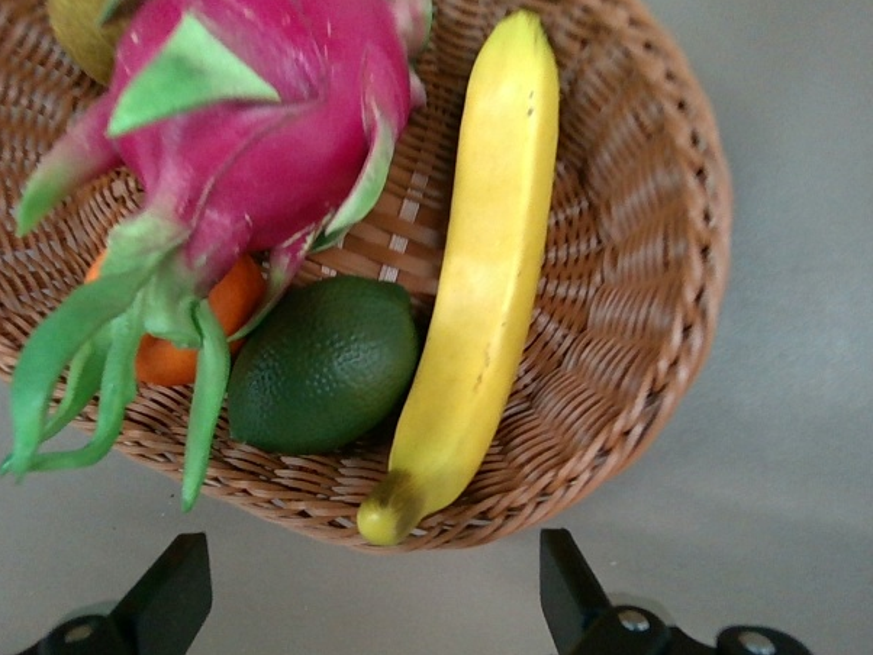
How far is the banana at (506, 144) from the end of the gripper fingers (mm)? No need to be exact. Roughly 147 millimeters
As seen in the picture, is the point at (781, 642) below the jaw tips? Yes
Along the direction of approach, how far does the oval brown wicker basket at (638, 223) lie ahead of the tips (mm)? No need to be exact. Roughly 66 millimeters
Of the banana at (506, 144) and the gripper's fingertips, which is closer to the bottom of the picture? The gripper's fingertips
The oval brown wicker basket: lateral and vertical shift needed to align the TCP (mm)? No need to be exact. Right by 100 millimeters; up by 98 millimeters
